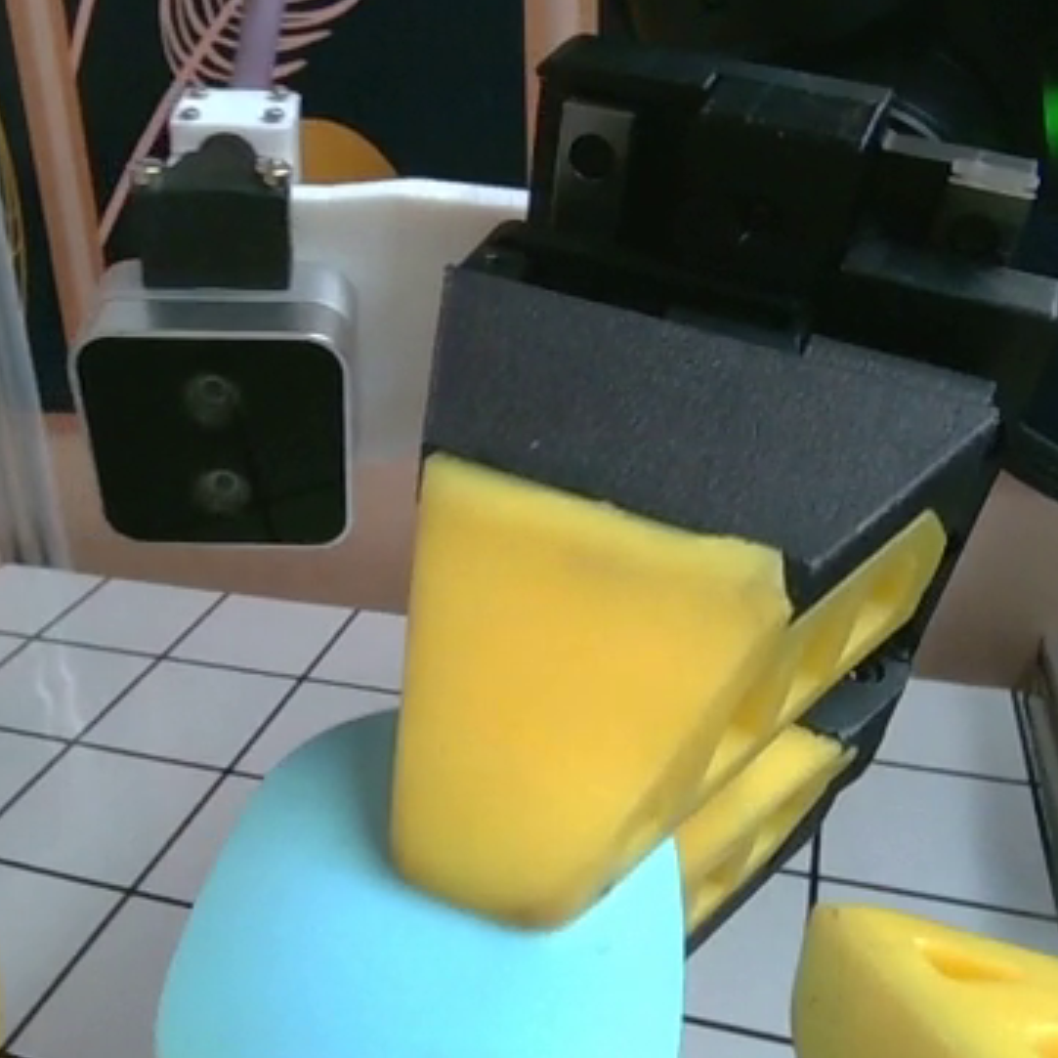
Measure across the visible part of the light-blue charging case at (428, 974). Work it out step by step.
True size ≈ 3.9 cm
Edges: (171, 974), (681, 974)
Size in the image = 681 − 171 = 510 px
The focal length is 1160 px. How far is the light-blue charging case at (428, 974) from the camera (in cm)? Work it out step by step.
Depth = focal length × true size ÷ size in the image = 1160 × 3.9 ÷ 510 = 8.9 cm
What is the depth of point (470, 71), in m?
0.69
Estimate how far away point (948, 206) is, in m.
0.13
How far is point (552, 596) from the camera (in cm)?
9.7
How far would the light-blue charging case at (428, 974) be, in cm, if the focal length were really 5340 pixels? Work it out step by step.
Depth = focal length × true size ÷ size in the image = 5340 × 3.9 ÷ 510 = 40.8 cm
